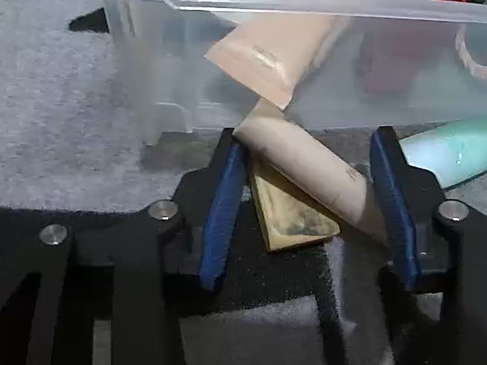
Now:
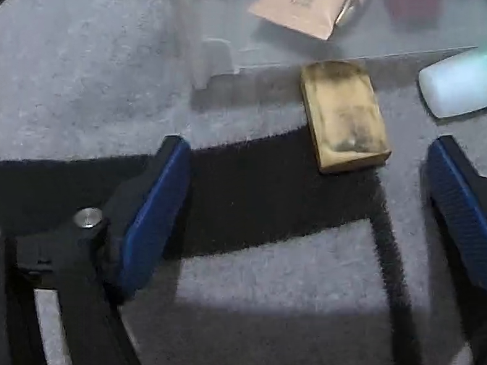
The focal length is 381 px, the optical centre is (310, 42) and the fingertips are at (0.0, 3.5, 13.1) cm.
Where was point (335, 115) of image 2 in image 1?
[284, 198]
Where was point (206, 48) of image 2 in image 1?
[159, 109]
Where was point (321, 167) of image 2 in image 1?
[270, 249]
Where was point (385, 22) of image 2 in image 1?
[352, 91]
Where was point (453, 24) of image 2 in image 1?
[421, 97]
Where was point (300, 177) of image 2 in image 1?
[248, 254]
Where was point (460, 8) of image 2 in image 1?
[430, 83]
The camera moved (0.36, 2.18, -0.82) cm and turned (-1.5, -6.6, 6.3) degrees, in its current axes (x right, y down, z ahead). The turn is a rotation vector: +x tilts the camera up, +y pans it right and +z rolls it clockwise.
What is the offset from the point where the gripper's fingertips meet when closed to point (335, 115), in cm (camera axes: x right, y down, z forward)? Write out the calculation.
Match in image 1: (284, 198)
Lens distortion: too large to triangulate
Estimated depth: about 12.4 cm
Right of the camera = (x - centre x) * depth / focal length = (335 - 310) * 12.4 / 381 = 0.8 cm
Down from the camera = (y - centre y) * depth / focal length = (115 - 42) * 12.4 / 381 = 2.4 cm
From the fingertips = (right, down, depth) - fingertips = (0.8, 2.4, 12.4) - (0.0, 3.5, 13.1) = (0.8, -1.1, -0.7) cm
Between the fingers? maybe
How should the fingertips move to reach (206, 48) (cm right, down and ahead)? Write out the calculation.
Match in image 1: (159, 109)
Lens distortion: too large to triangulate
Estimated depth: about 12.6 cm
Right of the camera = (x - centre x) * depth / focal length = (206 - 310) * 12.6 / 381 = -3.4 cm
Down from the camera = (y - centre y) * depth / focal length = (48 - 42) * 12.6 / 381 = 0.2 cm
From the fingertips = (right, down, depth) - fingertips = (-3.4, 0.2, 12.6) - (0.0, 3.5, 13.1) = (-3.4, -3.3, -0.5) cm
Between the fingers? no
